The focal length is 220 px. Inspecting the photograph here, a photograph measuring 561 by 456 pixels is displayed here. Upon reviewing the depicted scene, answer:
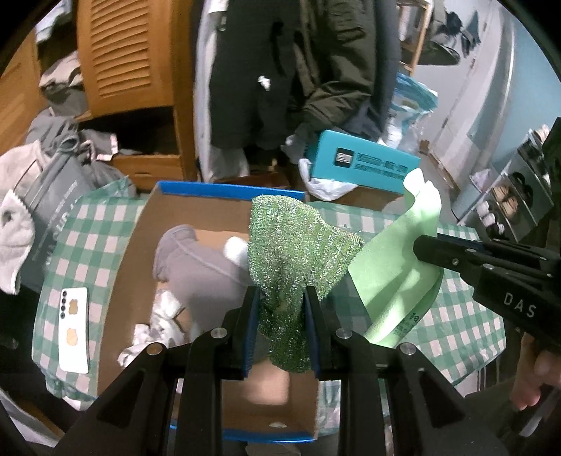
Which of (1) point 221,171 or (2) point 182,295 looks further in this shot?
(1) point 221,171

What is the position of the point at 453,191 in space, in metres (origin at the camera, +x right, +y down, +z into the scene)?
(1.451, -0.370, 1.320)

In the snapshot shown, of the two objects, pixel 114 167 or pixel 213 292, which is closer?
pixel 213 292

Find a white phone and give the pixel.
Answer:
(74, 330)

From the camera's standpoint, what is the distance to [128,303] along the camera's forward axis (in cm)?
21.0

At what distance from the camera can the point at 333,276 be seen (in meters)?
0.13

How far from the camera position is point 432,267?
13.4 centimetres

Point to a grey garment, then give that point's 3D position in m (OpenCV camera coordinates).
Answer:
(196, 267), at (-0.105, 0.039, 0.259)

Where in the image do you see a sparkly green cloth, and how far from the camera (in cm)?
(295, 242), 13.3 cm

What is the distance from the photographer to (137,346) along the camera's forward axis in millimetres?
191

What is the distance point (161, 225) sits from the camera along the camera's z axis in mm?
306

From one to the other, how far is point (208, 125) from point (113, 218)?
380mm

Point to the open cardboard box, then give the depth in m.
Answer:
(140, 253), 0.246 m

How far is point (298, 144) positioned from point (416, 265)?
1.854 feet

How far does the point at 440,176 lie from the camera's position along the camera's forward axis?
1.40 metres

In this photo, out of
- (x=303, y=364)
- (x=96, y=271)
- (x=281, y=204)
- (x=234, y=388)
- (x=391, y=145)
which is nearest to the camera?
(x=303, y=364)

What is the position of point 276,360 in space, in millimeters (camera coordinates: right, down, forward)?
(-2, 71, 109)

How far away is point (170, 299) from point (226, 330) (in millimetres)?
221

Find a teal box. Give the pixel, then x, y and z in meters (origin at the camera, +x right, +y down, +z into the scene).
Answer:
[361,161], at (0.226, -0.204, 0.534)

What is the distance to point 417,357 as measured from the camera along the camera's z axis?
0.06m

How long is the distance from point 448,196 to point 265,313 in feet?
5.85

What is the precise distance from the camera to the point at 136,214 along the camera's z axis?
362 mm
